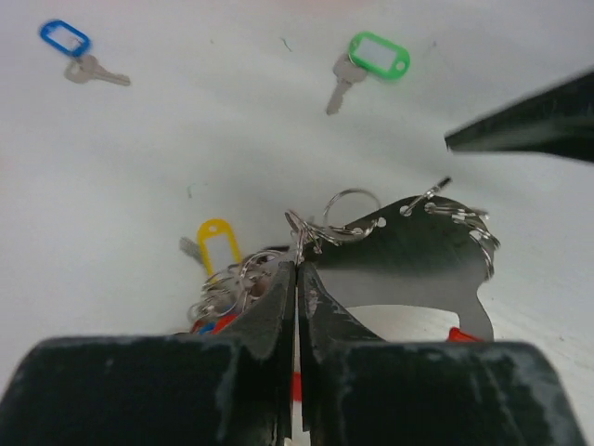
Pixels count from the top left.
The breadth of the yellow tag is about 22 millimeters.
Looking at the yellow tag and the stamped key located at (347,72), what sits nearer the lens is the yellow tag.
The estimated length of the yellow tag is 32 millimeters.
